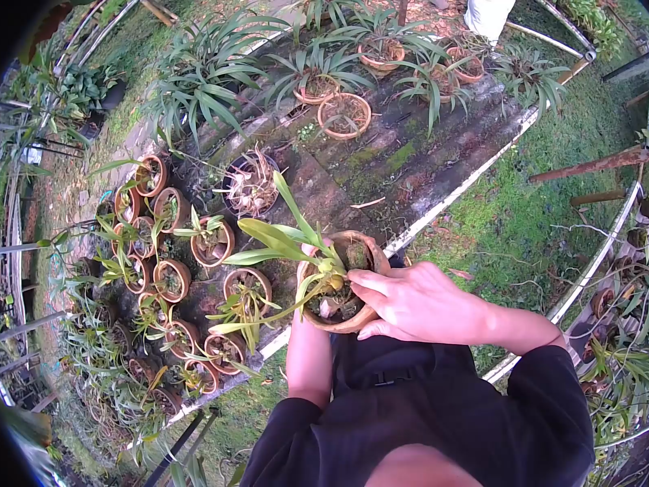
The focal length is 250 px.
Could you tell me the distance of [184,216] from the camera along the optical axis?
0.73m

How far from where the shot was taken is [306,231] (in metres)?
0.32

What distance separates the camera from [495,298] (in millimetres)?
1270

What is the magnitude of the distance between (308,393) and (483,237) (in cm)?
134.6

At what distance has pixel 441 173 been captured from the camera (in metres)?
0.70

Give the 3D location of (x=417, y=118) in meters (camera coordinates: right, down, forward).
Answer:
(0.289, -0.406, 0.692)

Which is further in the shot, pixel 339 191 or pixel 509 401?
pixel 339 191

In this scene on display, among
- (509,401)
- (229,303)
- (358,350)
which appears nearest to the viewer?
(509,401)

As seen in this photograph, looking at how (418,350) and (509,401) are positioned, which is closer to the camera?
(509,401)

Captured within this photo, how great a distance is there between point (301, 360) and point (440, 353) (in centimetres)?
23.2

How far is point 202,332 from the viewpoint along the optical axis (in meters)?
0.82

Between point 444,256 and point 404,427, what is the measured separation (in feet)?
4.14

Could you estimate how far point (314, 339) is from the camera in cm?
41.9

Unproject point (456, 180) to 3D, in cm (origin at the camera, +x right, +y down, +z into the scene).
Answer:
(40.3, -19.8, 67.9)

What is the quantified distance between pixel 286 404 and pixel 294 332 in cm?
13.5

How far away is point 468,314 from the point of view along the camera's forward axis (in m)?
0.23

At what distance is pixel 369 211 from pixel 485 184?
100.0 centimetres

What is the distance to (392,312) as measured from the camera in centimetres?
24.1

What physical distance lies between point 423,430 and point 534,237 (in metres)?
1.64

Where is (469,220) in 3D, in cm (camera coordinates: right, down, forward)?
(83.4, -14.2, 126.9)

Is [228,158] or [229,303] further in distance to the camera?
[228,158]

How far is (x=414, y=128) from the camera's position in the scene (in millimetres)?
707

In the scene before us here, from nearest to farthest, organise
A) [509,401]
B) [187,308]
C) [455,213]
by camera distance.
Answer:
[509,401], [187,308], [455,213]
